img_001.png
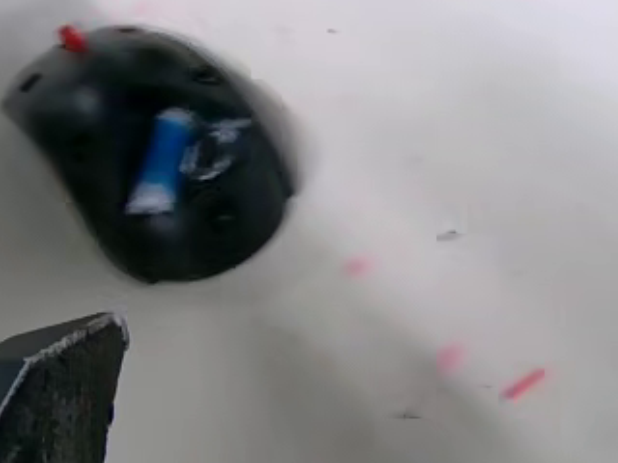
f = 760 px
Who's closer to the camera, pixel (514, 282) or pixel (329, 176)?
pixel (514, 282)
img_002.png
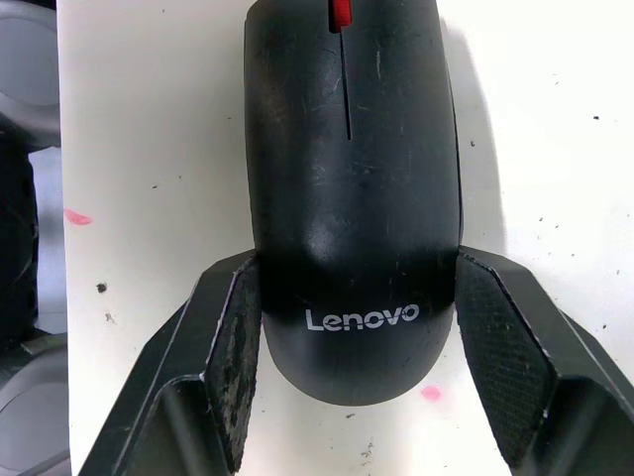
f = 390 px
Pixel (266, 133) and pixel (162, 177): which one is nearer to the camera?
pixel (266, 133)
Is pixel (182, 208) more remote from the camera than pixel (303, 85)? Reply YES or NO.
YES
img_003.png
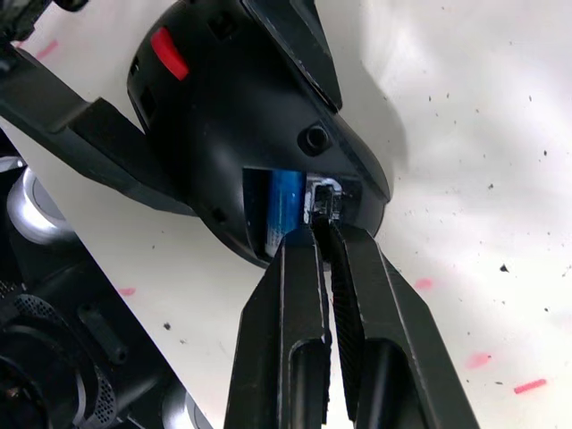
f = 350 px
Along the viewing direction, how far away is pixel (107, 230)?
about 0.163 m
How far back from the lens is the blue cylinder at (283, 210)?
about 0.111 m
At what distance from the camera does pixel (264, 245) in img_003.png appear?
about 0.119 m
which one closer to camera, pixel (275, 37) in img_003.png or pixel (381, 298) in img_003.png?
pixel (381, 298) in img_003.png
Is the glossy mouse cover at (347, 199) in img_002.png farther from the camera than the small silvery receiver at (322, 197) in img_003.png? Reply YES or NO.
NO
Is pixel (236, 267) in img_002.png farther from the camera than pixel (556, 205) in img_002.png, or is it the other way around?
pixel (556, 205) in img_002.png
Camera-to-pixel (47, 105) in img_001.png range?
about 0.222 m
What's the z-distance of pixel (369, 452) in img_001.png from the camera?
about 0.166 m
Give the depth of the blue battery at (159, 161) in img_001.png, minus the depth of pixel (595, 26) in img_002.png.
0.080 m
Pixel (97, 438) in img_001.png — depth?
about 0.089 m
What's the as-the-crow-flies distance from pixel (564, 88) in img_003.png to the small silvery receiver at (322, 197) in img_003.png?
about 0.083 m
